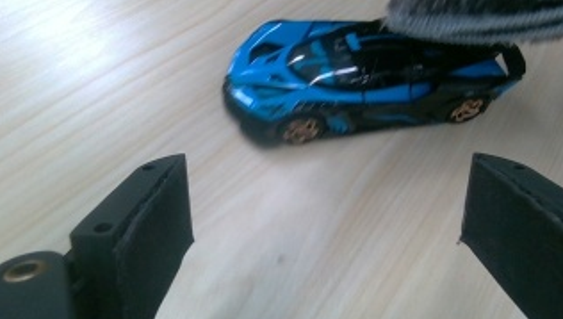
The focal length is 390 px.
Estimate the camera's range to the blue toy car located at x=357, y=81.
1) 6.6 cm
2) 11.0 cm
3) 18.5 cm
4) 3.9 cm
3

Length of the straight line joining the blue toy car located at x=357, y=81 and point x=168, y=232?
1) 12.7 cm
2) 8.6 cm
1

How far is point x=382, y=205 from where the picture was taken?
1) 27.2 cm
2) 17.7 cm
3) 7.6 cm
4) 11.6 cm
2

